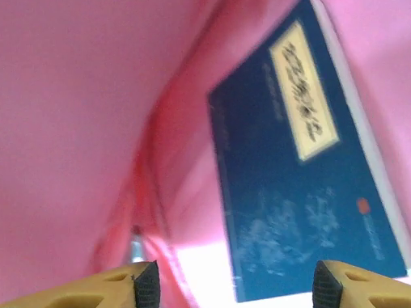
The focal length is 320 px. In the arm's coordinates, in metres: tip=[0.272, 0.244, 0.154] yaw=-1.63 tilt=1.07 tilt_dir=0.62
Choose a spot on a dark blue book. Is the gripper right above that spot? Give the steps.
Dark blue book: pixel (309, 155)
Spot straight below the gripper: (388, 271)
Offset right in the image ≈ -0.038 m
Offset up in the image ≈ 0.069 m
Image right, in the arm's axes = (cos(yaw), sin(yaw)) = (cos(-1.63), sin(-1.63)) = (-0.059, -0.998)
Image up, in the arm's axes = (-sin(yaw), cos(yaw)) = (0.998, -0.059)
Move = offset right × image right + offset up × image up = -0.038 × (-0.059, -0.998) + 0.069 × (0.998, -0.059) = (0.071, 0.034) m
Goal = tip + move = (0.272, 0.244) + (0.071, 0.034) = (0.343, 0.278) m
Distance to move = √(0.071² + 0.034²) = 0.079 m
Lined up (within 0.02 m)? 0.079 ≥ 0.02, so no
